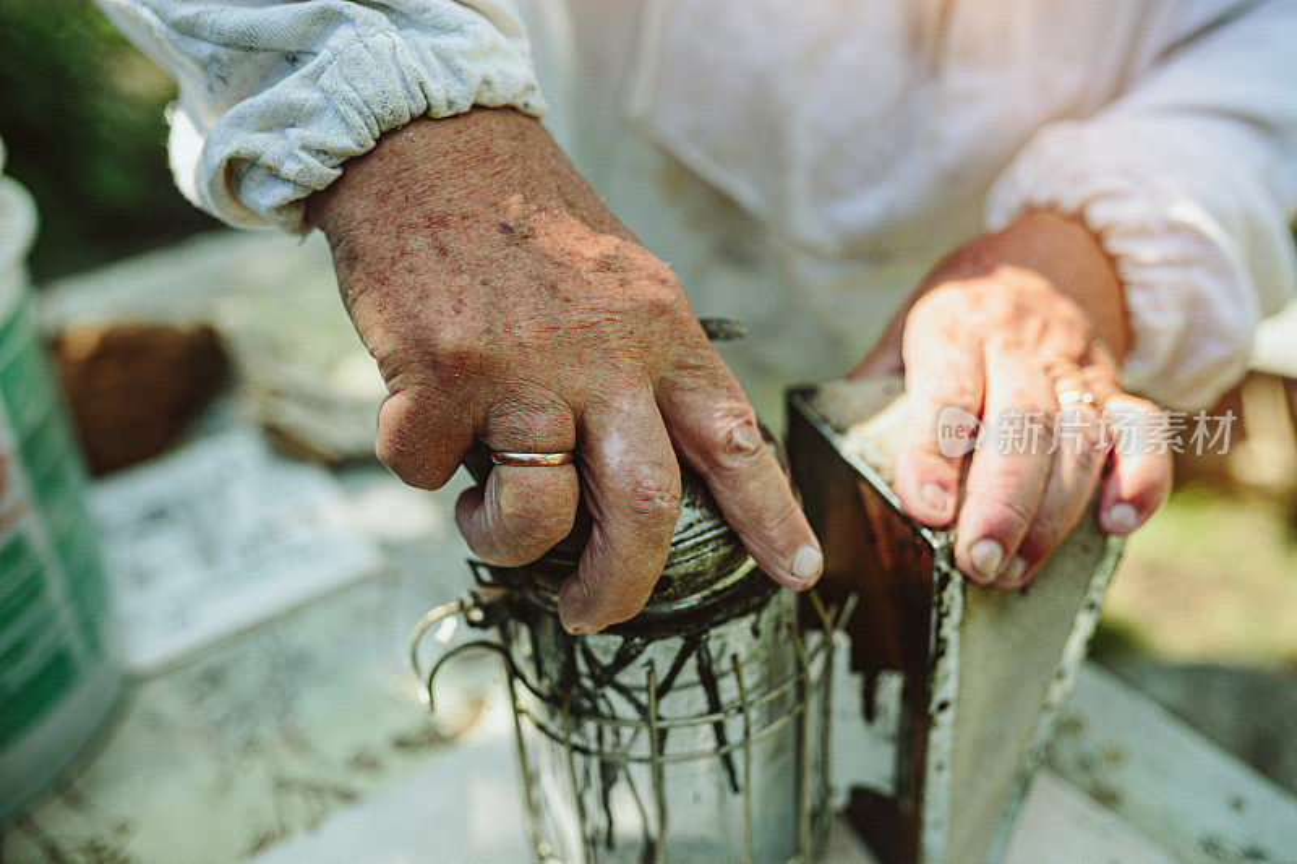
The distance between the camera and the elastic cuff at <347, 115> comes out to 0.33 m.
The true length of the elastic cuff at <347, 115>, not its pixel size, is 0.10 m.
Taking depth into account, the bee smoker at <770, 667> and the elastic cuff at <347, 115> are 0.20 m apart.
